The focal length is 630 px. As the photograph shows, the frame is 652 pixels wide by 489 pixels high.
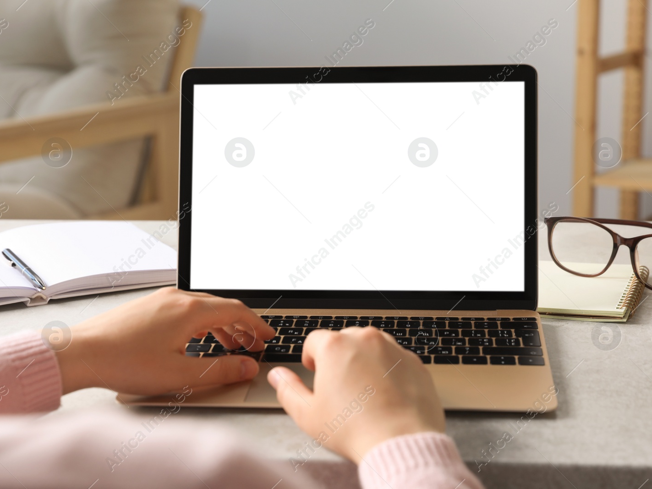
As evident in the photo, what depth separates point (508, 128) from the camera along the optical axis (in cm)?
64

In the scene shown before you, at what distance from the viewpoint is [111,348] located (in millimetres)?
504

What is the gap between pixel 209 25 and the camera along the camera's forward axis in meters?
2.28

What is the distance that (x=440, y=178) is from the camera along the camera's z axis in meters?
0.64

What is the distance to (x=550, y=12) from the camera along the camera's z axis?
2.07m

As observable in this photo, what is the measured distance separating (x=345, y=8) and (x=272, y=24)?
0.26 m

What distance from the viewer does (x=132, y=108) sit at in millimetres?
1815

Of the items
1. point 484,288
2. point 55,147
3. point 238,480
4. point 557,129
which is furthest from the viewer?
point 557,129

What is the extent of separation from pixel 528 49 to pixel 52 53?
1562 millimetres

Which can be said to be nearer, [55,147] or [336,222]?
[336,222]

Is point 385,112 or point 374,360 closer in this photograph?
point 374,360

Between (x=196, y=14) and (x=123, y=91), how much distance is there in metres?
0.34

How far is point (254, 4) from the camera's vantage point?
2219mm

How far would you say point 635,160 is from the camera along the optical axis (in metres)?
1.94

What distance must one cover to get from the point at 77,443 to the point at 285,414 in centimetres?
18

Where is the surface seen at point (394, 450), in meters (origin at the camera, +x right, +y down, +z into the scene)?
(0.04, 0.13, 0.39)

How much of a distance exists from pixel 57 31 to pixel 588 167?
1686mm

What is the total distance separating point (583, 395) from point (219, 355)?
0.30 meters

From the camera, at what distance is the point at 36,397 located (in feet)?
1.58

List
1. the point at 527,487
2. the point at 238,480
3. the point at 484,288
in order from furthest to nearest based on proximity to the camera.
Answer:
the point at 484,288 → the point at 527,487 → the point at 238,480

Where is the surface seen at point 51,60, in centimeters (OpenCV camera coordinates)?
(-89, -60, 206)

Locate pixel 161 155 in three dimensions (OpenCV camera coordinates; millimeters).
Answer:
(-516, -281, 1986)
